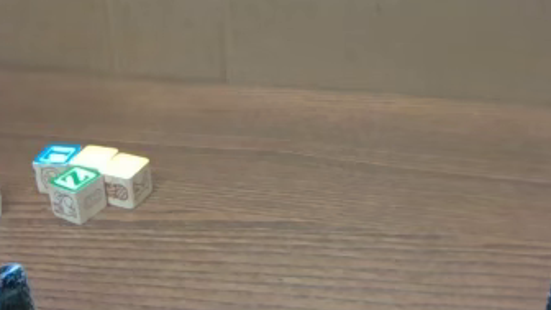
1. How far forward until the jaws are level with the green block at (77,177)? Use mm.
roughly 272 millimeters
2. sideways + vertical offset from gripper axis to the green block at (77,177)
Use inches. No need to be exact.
6 inches left / 6 inches down
